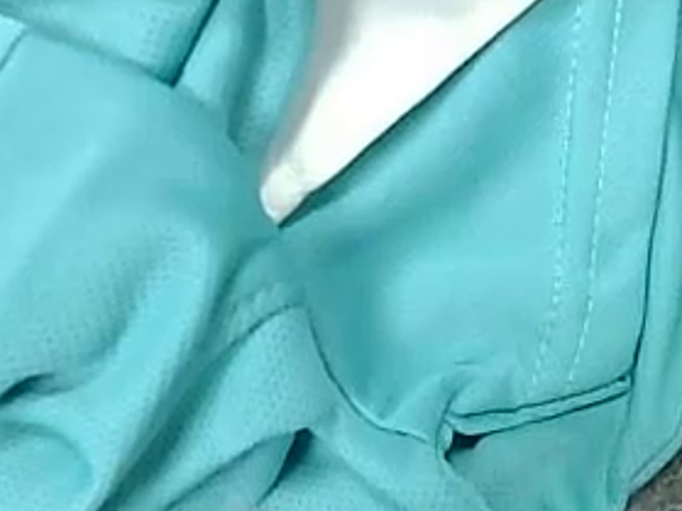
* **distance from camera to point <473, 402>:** 18.0 centimeters.
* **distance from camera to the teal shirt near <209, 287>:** 15.0 centimeters.
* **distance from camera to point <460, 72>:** 18.0 centimeters.
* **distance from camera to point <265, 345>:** 15.9 centimeters.
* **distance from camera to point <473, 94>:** 18.1 centimeters.
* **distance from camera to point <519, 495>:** 18.2 centimeters.
